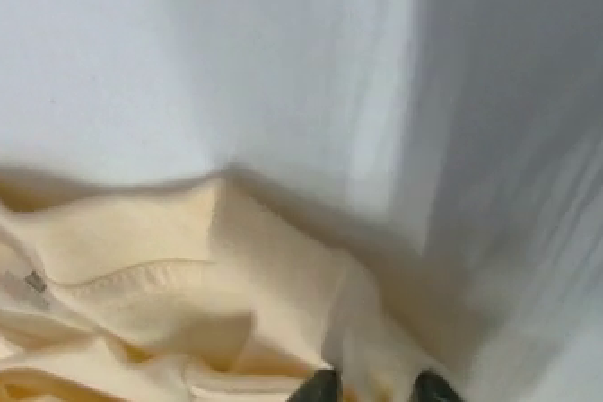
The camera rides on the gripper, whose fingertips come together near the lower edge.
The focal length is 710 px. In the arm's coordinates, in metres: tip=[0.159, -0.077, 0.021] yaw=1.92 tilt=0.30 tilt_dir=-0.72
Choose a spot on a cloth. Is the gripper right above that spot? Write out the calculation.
Cloth: pixel (79, 350)
Spot straight below the gripper: (385, 353)
Offset right in the picture ≈ -0.095 m
Offset up in the picture ≈ -0.050 m
Picture right, in the arm's axes = (cos(yaw), sin(yaw)) = (cos(1.92), sin(1.92)) = (-0.342, 0.940)
Picture up, in the arm's axes = (-sin(yaw), cos(yaw)) = (-0.940, -0.342)
Move = offset right * picture right + offset up * picture up = -0.095 * (-0.342, 0.940) + (-0.050) * (-0.940, -0.342) = (0.079, -0.072) m
Goal = tip + move = (0.159, -0.077) + (0.079, -0.072) = (0.238, -0.149) m
Length of the move = sqrt(0.079^2 + (-0.072)^2) = 0.107 m
Lined up (within 0.02 m)? 0.107 >= 0.02, so no
